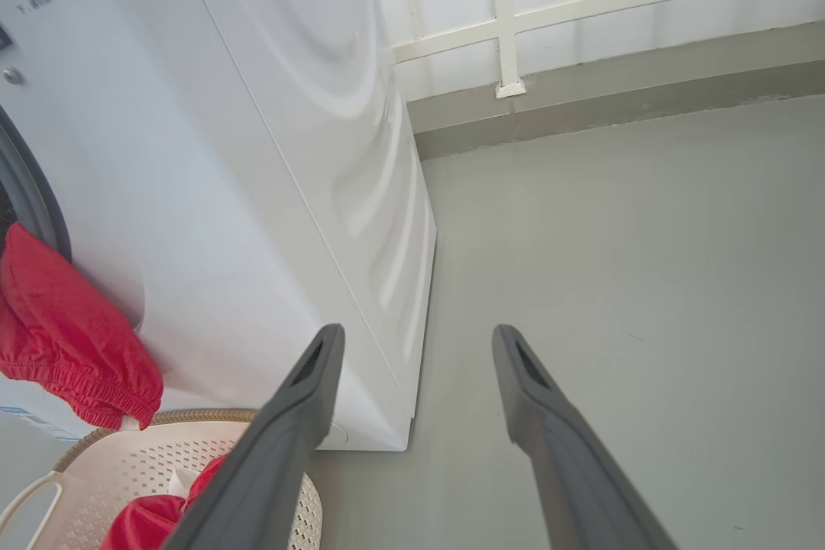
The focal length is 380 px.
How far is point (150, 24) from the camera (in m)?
0.148
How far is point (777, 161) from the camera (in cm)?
61.6
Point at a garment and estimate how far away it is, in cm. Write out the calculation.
Location: (65, 344)
Opposite edges: (28, 380), (105, 298)
Apparent size = sqrt((105 - 28)^2 + (380 - 298)^2) = 112 px
Real size ≈ 8.4 cm
Depth = focal length * real size / apparent size = 380 * 8.4 / 112 = 28.5 cm
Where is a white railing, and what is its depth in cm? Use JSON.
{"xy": [509, 24], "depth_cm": 83.5}
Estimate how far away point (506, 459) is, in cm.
39.5
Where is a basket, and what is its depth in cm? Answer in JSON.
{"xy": [116, 468], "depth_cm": 40.6}
